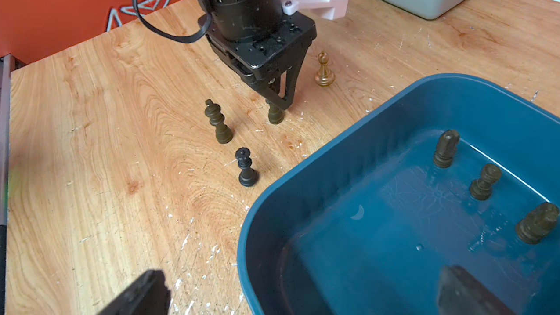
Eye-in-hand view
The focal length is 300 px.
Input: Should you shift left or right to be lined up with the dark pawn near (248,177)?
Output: Confirmed: left.
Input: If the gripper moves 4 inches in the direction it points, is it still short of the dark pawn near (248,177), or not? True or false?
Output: true
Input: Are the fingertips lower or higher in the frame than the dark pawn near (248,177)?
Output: In the frame, the fingertips appear lower than the dark pawn near (248,177).
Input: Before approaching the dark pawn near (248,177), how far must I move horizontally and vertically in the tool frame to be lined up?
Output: It's 2.2 inches left and 3.7 inches down in the gripper's frame.
